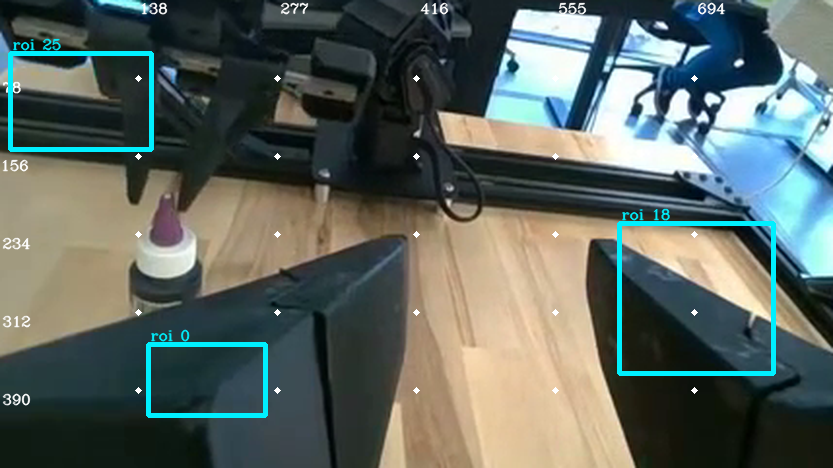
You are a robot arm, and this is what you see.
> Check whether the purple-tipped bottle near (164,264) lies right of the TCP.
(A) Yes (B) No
B
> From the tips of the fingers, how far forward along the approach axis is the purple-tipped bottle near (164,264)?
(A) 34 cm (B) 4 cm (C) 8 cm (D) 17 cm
D
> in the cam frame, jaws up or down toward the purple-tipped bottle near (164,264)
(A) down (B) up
A
